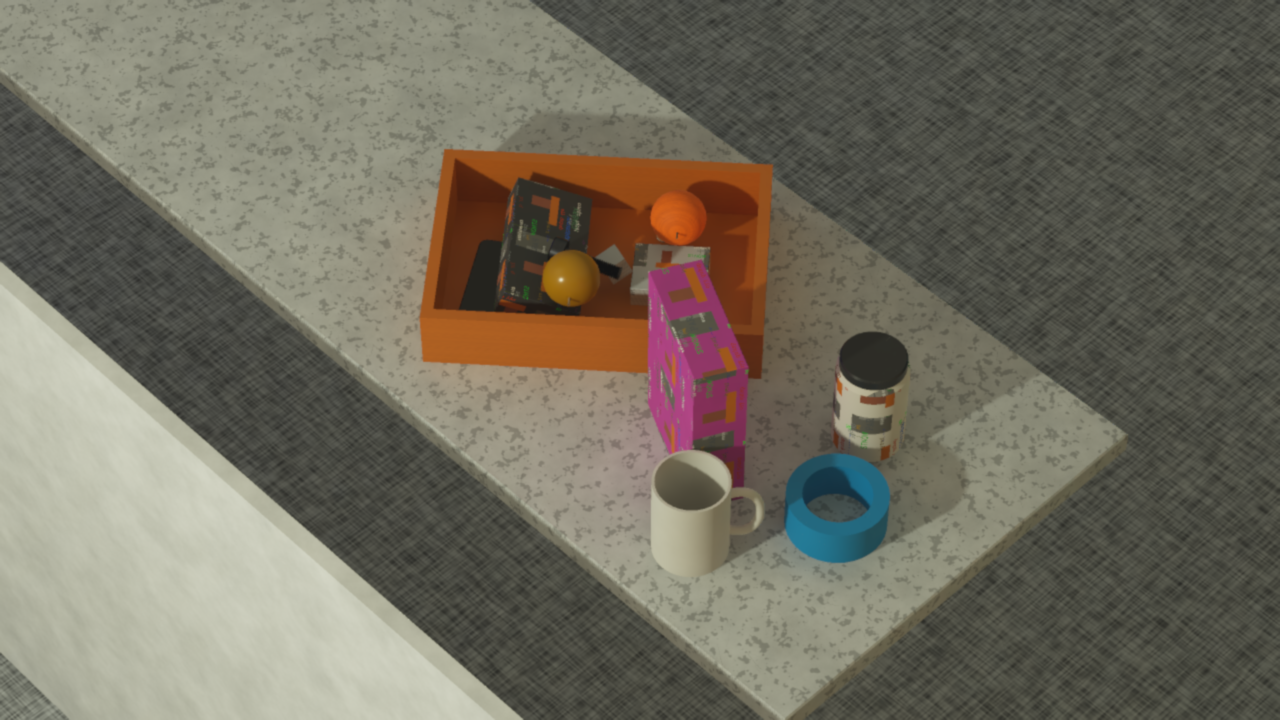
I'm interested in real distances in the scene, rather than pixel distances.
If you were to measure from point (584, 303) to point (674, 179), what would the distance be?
217 millimetres

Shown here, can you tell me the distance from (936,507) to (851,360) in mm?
190

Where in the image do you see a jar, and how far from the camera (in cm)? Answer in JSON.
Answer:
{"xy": [870, 396], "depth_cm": 349.0}

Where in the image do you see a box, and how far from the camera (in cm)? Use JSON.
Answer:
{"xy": [695, 368], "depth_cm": 337.9}

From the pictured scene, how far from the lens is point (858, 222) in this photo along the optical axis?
4.883m

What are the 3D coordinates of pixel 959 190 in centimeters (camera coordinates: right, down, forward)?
(48.0, -25.5, 492.6)

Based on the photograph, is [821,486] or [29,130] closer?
[821,486]

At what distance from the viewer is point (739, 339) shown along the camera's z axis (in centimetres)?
361.0

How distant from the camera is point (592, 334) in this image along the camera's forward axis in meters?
3.620

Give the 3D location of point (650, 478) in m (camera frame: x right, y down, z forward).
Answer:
(0.011, 0.129, 3.567)

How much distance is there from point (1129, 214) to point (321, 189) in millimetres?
1522

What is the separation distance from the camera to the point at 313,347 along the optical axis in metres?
4.724

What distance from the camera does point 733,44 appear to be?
5130 millimetres

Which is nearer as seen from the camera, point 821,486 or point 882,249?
point 821,486

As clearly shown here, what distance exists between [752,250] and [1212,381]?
1145mm

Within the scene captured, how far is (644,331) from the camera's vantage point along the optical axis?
11.845ft

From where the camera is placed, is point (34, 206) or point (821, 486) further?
point (34, 206)

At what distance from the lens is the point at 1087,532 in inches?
177.44

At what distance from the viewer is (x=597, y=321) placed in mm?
3615
